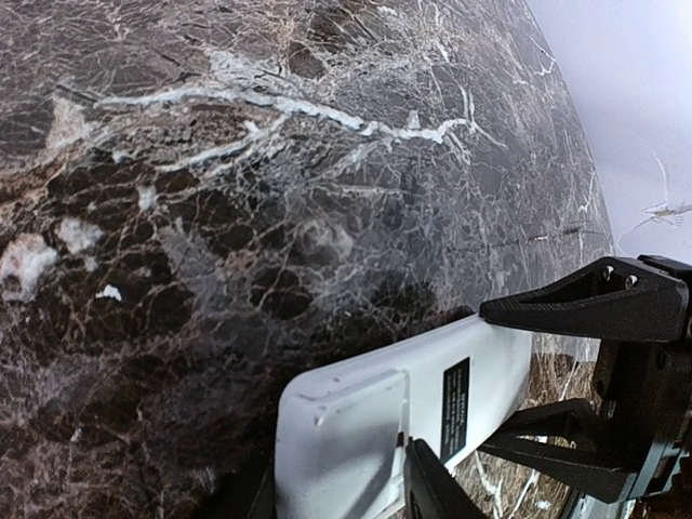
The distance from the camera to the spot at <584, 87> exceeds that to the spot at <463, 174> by 10 inches.
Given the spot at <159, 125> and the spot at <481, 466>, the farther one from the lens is the spot at <481, 466>.
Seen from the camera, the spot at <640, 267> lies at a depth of 4 inches.
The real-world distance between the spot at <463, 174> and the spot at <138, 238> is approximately 6 inches.
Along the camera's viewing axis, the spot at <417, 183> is 6 inches out.
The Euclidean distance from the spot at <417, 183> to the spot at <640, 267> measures 4 inches.
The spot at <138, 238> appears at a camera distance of 3 inches.
